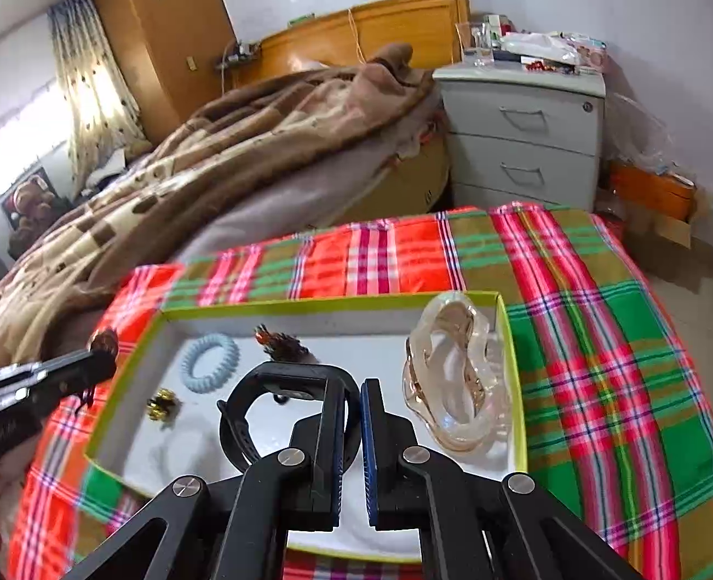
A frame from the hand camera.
Operator: The spot at column 541, row 260 or the spot at column 314, row 507: which one is farther away from the camera? Format: JSON
Robot: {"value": "spot at column 541, row 260"}
Operator: what depth is the tray seen at column 329, row 303 at
Report lengths in millimetres. Format: JSON
Robot: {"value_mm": 228}
Operator: Depth check: which is nearer the camera, the spot at column 476, row 27 or the spot at column 314, row 339? Format: JSON
Robot: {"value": "spot at column 314, row 339"}
Operator: Please verify whether the lens is less than 30 millimeters from the spot at column 291, row 492. Format: JSON
Robot: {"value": false}
Operator: how far away is the spot at column 482, row 168 from the camera in this shot
Report lengths in millimetres. Format: JSON
Robot: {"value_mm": 764}
Operator: What's the straight distance from the tray seen at column 329, row 303 over to the spot at column 314, row 339? Report lengths in millimetres. Format: JSON
Robot: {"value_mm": 34}
Operator: For this image, determine the depth of the spot at column 400, row 191. Report lengths in millimetres. Format: JSON
Robot: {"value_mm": 753}
Operator: Roughly how far is the spot at column 476, row 27 from the spot at column 314, row 507 in the actual scene? Report lengths in millimetres. Format: JSON
Robot: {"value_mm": 893}
